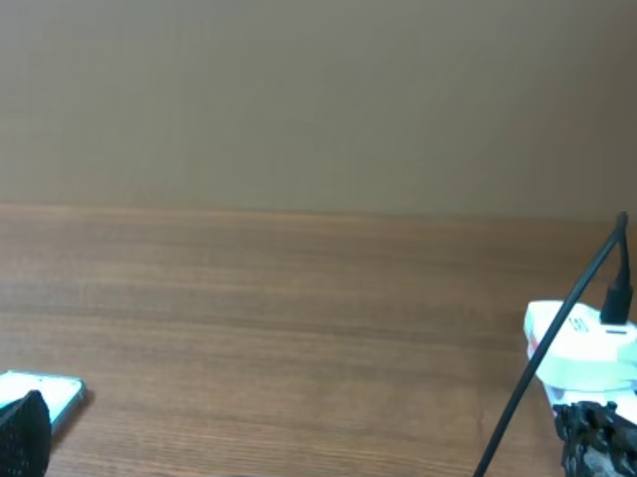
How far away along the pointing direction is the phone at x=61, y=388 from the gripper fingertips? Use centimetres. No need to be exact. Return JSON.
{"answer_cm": 21}
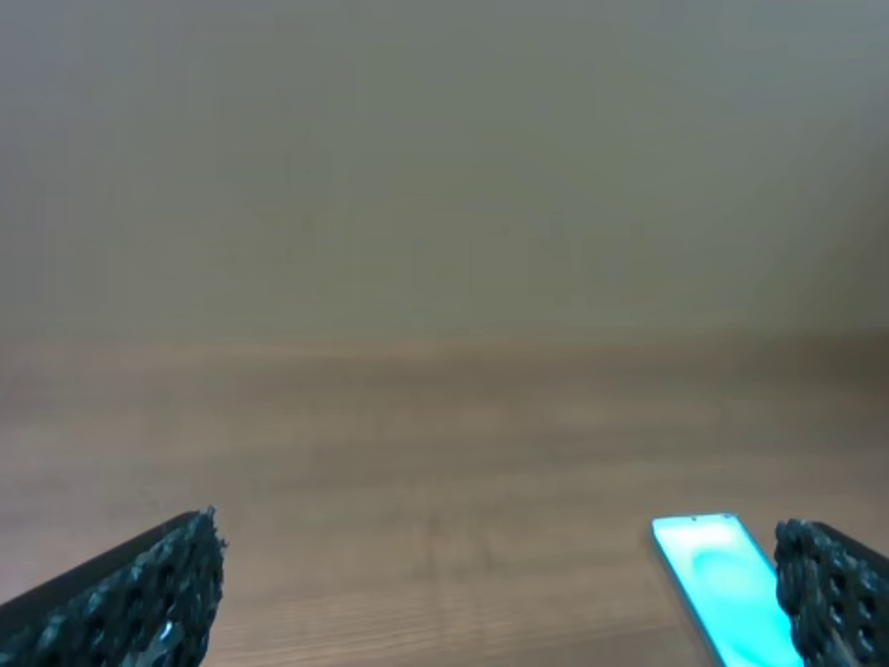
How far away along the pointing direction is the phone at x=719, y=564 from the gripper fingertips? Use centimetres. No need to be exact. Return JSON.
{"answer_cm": 22}
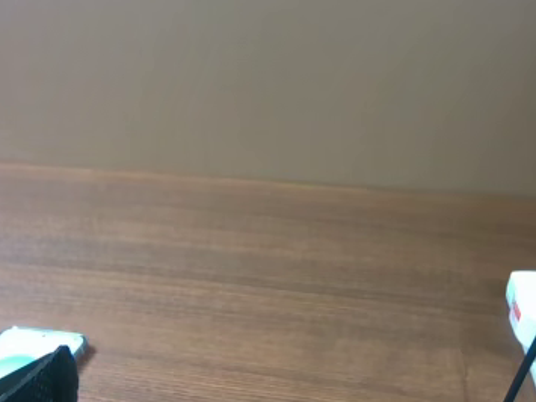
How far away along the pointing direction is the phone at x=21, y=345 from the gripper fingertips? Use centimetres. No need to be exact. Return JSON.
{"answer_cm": 20}
